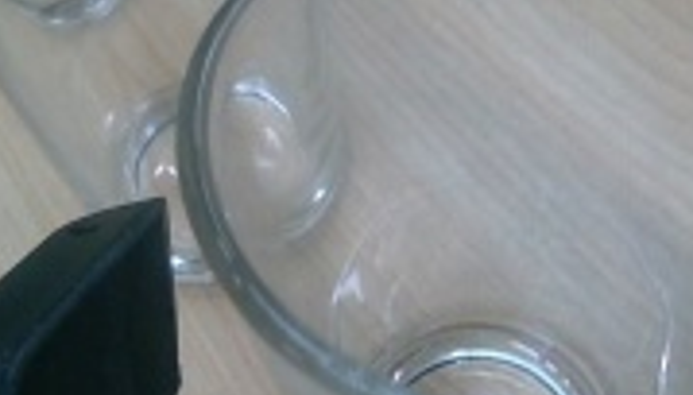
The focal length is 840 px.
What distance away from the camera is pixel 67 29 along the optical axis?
12.5 cm

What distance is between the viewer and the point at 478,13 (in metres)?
0.106

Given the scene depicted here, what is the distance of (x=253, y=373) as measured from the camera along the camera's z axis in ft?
0.584

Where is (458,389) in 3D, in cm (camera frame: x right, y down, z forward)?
(2.2, 3.7, 16.2)

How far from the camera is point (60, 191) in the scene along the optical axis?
0.210 metres

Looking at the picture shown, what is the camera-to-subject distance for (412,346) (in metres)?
0.163

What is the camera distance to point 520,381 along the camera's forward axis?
0.530ft

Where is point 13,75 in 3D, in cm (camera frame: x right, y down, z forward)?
(-5.2, -1.9, 13.8)

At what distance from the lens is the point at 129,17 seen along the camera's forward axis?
0.126 m

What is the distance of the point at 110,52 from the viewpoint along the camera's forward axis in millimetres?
130

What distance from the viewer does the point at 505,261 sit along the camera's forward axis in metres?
0.151

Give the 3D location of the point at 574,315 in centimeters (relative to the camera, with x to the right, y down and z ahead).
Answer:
(4.2, 2.2, 15.1)
